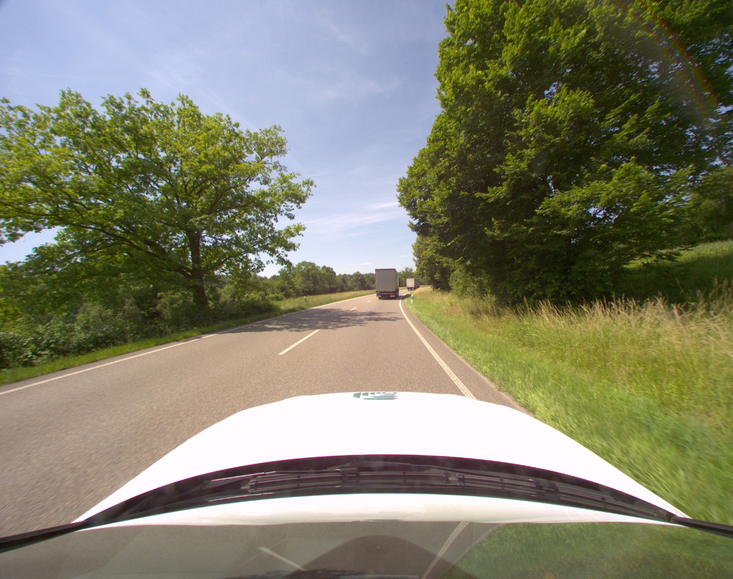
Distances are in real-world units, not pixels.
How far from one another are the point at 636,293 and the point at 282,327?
494 inches

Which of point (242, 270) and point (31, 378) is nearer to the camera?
point (31, 378)

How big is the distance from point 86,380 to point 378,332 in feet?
23.2

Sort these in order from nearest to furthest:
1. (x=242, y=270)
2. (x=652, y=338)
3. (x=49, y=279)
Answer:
(x=652, y=338)
(x=49, y=279)
(x=242, y=270)

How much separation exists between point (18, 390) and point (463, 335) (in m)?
9.23

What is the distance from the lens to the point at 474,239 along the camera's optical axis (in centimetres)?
1046

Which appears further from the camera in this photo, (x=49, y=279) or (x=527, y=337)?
(x=49, y=279)

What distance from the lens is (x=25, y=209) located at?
9688mm

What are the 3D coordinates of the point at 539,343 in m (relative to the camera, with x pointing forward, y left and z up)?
(6.76, -4.15, -1.36)

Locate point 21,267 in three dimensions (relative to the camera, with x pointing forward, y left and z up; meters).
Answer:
(9.83, 12.56, 0.72)

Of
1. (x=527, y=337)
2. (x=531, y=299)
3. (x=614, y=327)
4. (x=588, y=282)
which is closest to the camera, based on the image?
(x=614, y=327)

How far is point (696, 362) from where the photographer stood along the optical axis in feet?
12.4

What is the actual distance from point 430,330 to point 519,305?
532 centimetres

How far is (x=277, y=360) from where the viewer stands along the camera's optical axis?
5.96m

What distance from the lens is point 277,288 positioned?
66197 mm

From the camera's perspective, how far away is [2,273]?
10320 millimetres

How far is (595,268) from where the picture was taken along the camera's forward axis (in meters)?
8.55

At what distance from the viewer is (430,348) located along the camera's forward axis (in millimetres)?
6980

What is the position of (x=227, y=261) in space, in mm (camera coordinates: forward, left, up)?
(18611, 9803, 1751)

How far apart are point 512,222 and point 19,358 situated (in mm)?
14237

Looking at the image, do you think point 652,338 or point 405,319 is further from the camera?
point 405,319

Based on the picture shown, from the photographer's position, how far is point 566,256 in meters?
9.65

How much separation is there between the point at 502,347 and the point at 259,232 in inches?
802
